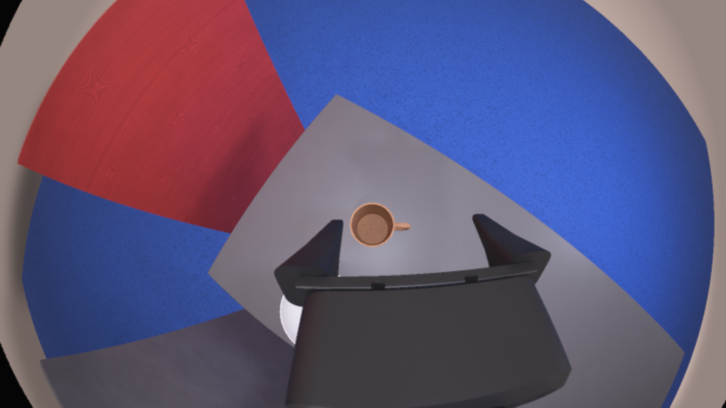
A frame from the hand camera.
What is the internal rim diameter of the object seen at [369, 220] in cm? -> 7
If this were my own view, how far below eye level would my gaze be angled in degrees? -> 78
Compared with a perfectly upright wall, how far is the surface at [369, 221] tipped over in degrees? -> 90
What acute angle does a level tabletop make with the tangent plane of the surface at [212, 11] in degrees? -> 90
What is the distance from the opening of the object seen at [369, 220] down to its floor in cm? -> 7
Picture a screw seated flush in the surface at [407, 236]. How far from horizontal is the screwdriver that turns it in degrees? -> 90
